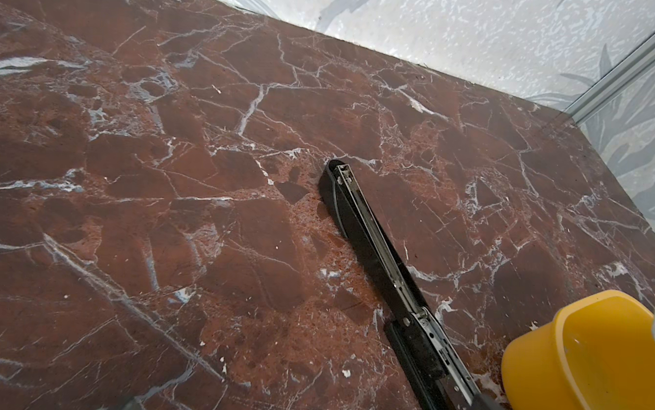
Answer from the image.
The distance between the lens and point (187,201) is 9.8 in.
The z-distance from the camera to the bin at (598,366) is 13.2 in.
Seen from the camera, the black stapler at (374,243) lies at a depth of 10.7 in.
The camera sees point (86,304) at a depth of 7.2 in.
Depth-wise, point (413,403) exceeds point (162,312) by 1.6 in.
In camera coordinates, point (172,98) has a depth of 11.8 in.
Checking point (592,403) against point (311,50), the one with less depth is point (592,403).
